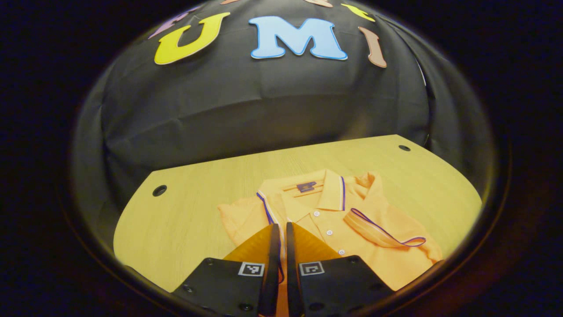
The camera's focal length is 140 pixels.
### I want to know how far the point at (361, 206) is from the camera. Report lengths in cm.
20.1 centimetres

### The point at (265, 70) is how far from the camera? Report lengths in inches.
13.5 inches

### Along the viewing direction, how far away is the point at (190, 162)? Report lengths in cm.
44.6 centimetres

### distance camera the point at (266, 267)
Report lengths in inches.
2.5 inches

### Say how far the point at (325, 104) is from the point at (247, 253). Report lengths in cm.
49.3 centimetres

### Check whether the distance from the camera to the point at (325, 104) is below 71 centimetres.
yes

